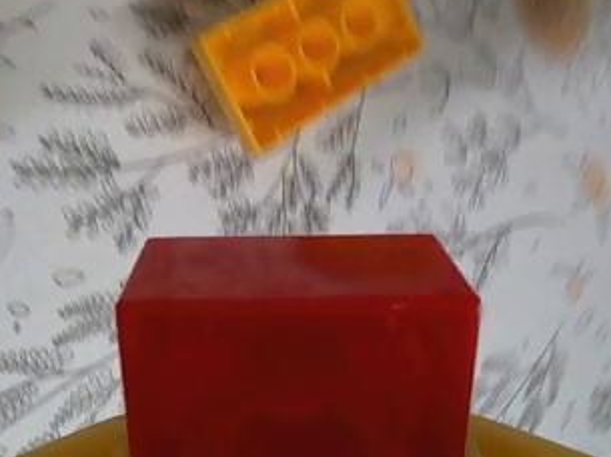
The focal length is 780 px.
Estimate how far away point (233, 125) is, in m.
0.191
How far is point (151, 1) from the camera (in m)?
0.200
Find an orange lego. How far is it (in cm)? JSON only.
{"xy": [315, 45], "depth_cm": 20.4}
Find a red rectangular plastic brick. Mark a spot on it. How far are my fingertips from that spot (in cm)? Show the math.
Where the fingertips would meet: at (294, 453), depth ≈ 9.4 cm
Red rectangular plastic brick: at (297, 367), depth ≈ 7.1 cm
Forward = object depth - fingertip depth = 7.1 - 9.4 = -2.3 cm
Right of the fingertips ≈ 0.0 cm
Down from the fingertips ≈ -1.6 cm
Distance = √(forward² + right² + down²) = √((-2.3)² + 0.0² + (-1.6)²) = 2.8 cm
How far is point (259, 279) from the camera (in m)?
0.073
